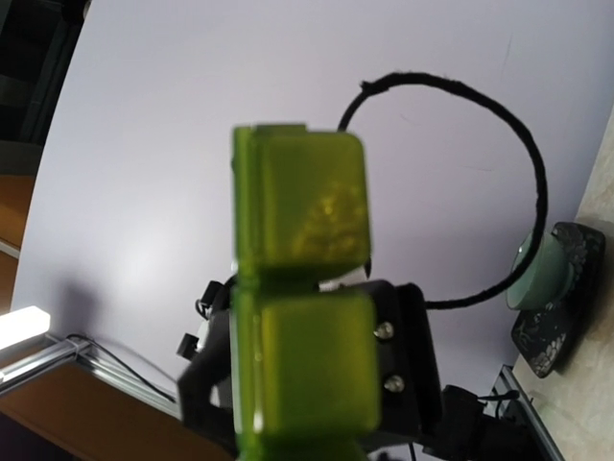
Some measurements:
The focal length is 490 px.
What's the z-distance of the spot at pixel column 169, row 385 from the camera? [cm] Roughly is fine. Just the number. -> 88
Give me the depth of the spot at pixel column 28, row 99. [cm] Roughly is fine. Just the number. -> 239
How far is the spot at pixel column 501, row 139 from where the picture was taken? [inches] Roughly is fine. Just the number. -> 29
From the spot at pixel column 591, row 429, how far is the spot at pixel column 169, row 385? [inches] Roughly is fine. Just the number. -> 28
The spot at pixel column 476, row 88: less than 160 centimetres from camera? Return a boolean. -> true
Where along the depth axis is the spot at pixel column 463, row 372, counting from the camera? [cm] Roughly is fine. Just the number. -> 79
